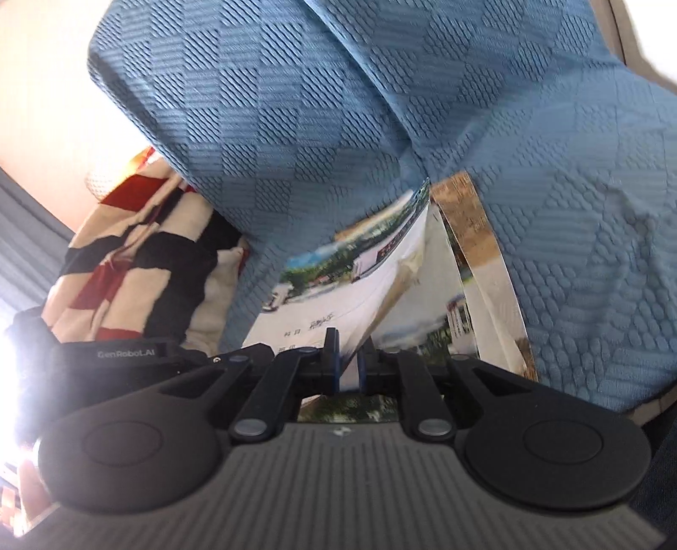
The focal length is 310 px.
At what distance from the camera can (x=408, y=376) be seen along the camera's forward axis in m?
0.082

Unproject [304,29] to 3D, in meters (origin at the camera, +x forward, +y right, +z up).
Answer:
(0.297, -0.046, 0.290)

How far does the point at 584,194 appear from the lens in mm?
206

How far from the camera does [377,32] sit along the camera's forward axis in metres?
0.303

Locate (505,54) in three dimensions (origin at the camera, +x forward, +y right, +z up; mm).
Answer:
(307, 218, 289)

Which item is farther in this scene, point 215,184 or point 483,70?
point 215,184

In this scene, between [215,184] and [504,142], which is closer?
[504,142]

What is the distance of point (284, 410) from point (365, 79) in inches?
15.09

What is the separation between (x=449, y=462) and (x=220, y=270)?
50.6cm

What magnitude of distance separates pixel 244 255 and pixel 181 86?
0.308 meters

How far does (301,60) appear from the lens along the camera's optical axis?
330mm

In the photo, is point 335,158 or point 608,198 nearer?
point 608,198

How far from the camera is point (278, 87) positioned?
36.3 cm

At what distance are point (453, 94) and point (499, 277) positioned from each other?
0.913 ft

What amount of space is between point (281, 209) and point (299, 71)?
0.730ft

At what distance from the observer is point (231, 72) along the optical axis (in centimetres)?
34.9

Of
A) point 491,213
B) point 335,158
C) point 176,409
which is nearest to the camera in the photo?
point 176,409

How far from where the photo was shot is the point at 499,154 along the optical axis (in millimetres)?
307

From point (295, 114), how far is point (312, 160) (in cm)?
7.4

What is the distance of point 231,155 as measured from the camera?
448 mm

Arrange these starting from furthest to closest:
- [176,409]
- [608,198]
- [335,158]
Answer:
1. [335,158]
2. [608,198]
3. [176,409]

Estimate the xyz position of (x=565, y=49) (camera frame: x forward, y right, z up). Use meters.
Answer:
(0.267, 0.303, 0.302)

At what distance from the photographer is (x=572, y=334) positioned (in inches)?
6.36
